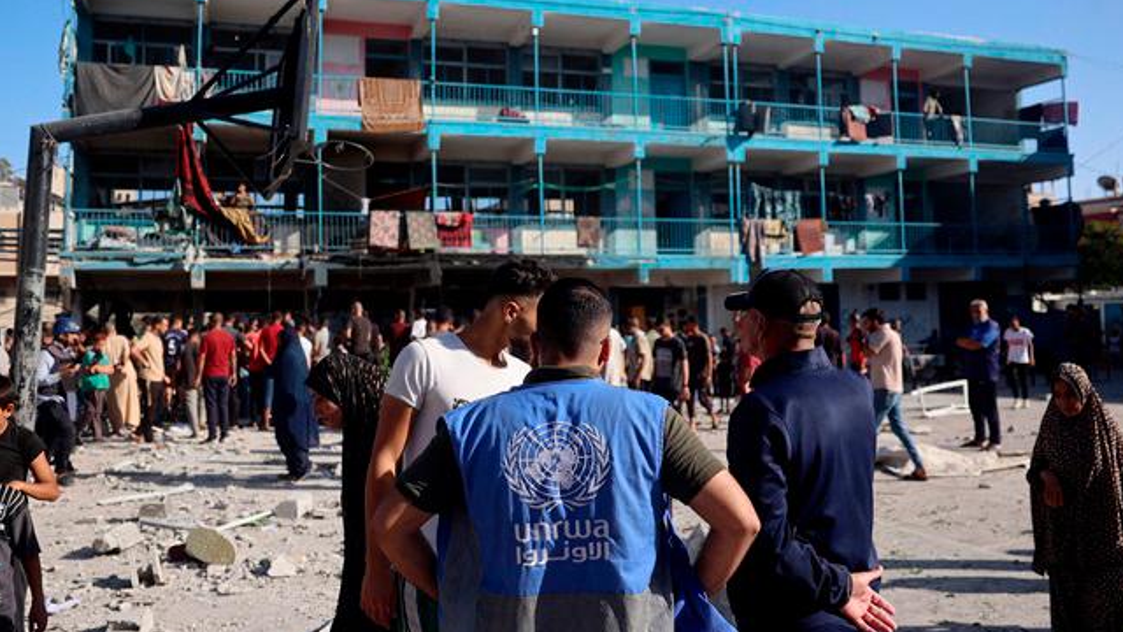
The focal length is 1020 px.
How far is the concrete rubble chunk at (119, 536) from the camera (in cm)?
773.6
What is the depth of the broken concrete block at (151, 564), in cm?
674.6
